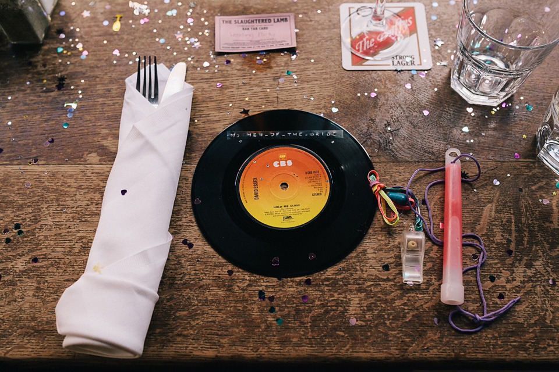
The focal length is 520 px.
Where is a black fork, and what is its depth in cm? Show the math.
Position in the image: (155, 83)
Edges: (145, 56), (152, 104)
Apparent span = sqrt((152 - 145)^2 + (104 - 56)^2) = 49 px
Real span: about 5.0 cm
Distance from the camera = focal length * real span / apparent span = 520 * 5.0 / 49 = 53.1 cm
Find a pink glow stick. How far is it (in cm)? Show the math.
Position in the image: (452, 233)
Edges: (452, 149), (452, 304)
Apparent span = 304 - 149 = 155 px
Real span: about 14.1 cm
Distance from the camera = focal length * real span / apparent span = 520 * 14.1 / 155 = 47.3 cm
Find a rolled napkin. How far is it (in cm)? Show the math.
Position in the image: (130, 229)
Edges: (98, 354), (167, 71)
Apparent span = sqrt((167 - 98)^2 + (354 - 71)^2) = 291 px
Real span: about 26.5 cm
Distance from the camera = focal length * real span / apparent span = 520 * 26.5 / 291 = 47.4 cm
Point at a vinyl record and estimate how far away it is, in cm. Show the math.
Position in the image: (284, 193)
Edges: (191, 195), (370, 192)
Apparent span = sqrt((370 - 191)^2 + (195 - 192)^2) = 179 px
Real span: about 17.1 cm
Distance from the camera = focal length * real span / apparent span = 520 * 17.1 / 179 = 49.7 cm
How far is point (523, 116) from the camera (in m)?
0.539
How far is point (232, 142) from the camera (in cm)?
52.9
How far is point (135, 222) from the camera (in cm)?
47.8
